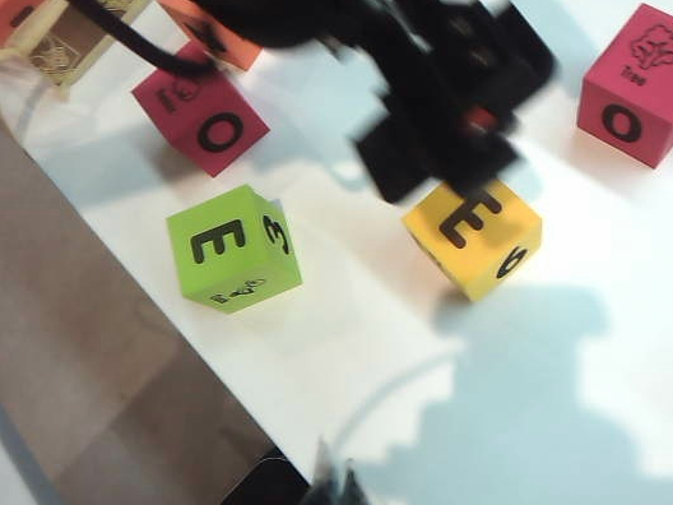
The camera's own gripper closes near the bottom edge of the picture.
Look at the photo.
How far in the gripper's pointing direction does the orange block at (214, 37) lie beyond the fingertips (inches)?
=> Around 13.2 inches.
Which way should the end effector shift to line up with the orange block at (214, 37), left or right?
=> Left.
